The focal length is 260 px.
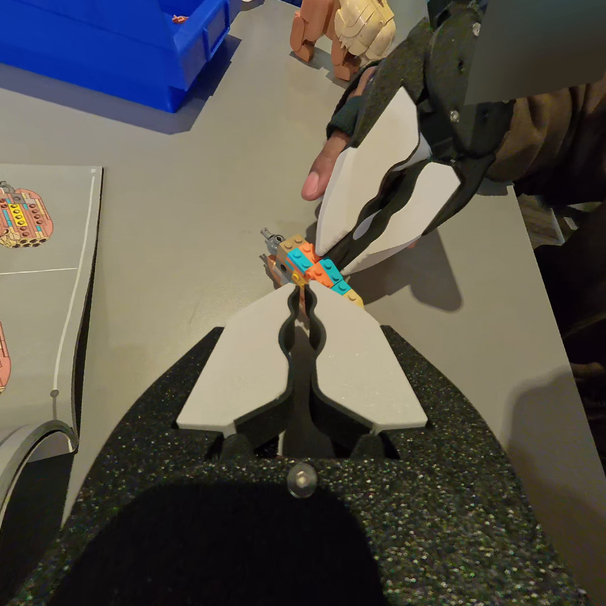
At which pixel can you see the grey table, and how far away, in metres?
(196, 202), 0.205 metres

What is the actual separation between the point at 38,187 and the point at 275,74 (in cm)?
28.3

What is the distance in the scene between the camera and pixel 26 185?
178 mm

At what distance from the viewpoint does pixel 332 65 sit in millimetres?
357

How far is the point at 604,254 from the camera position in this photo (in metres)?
0.237

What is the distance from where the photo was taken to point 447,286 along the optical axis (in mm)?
220

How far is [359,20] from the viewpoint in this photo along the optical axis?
0.285 meters

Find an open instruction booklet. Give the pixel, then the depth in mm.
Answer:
(40, 262), 156 mm

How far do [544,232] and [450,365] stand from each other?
6.974ft

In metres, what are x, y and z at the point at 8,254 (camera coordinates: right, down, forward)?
(-0.175, -0.028, 0.154)

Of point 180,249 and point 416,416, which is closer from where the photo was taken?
point 416,416

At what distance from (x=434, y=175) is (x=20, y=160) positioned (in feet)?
0.932

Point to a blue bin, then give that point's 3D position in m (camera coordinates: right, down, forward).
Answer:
(130, 45), at (-0.131, -0.195, 0.198)

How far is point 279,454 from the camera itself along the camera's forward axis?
140 mm

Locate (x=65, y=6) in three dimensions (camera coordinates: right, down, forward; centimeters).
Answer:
(-16.7, -20.7, 18.3)

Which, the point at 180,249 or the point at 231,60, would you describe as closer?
the point at 180,249

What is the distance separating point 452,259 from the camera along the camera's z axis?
0.776 ft

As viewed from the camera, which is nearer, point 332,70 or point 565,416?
point 565,416

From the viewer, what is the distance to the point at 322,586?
3.8 centimetres

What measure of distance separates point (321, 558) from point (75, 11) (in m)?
0.328
